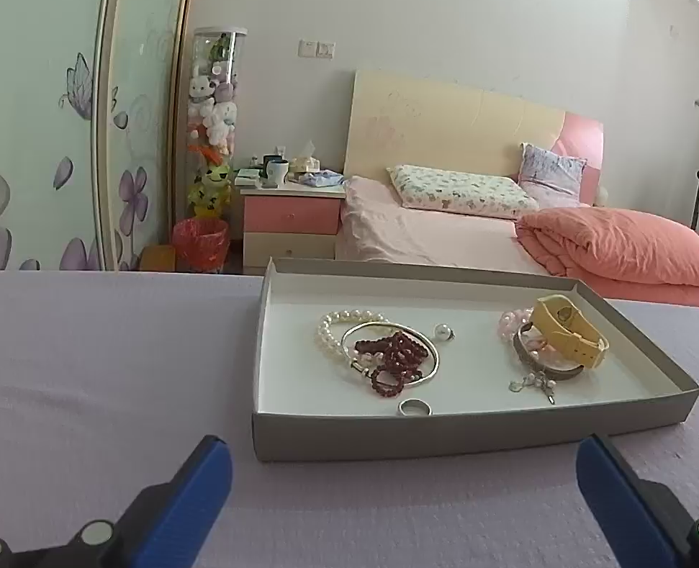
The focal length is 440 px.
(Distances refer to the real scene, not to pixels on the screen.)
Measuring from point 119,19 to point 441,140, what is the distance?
1633mm

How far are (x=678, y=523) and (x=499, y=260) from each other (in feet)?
4.802

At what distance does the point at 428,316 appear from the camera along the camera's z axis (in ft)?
1.277

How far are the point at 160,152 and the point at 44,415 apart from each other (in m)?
1.941

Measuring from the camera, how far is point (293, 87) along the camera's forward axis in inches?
80.97

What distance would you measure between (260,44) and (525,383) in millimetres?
2152

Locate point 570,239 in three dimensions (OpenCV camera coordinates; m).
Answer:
(0.711, -0.157, 1.307)

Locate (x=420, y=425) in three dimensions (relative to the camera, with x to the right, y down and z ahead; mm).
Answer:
(37, 74, 223)

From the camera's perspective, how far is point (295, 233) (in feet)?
6.596

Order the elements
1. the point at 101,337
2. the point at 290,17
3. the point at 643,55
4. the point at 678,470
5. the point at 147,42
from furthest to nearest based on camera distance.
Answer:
the point at 643,55 > the point at 290,17 > the point at 147,42 > the point at 101,337 > the point at 678,470

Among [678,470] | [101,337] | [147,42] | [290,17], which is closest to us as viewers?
[678,470]

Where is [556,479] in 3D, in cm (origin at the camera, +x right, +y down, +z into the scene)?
(12.1, 11.6, 22.3)

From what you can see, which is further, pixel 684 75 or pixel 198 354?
pixel 684 75

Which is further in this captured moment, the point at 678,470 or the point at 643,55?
the point at 643,55

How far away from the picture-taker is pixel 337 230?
2023mm

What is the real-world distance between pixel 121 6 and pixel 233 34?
2.289 ft

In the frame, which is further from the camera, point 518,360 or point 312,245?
point 312,245

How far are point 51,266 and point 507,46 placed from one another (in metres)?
2.304

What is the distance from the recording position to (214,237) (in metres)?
1.856

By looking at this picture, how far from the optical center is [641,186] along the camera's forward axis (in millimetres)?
2464

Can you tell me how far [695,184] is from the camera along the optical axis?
8.197ft

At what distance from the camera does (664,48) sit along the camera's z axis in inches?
81.11

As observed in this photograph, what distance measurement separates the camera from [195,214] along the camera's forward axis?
2075 mm
